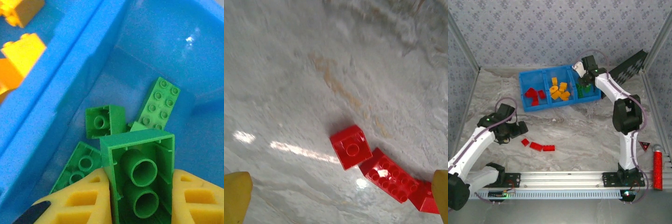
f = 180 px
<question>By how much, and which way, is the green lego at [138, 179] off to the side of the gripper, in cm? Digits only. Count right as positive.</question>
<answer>-0.1</answer>
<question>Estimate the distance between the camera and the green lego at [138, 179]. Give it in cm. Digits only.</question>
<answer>8.5</answer>
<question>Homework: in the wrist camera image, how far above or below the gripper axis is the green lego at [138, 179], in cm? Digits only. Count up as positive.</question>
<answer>+0.7</answer>
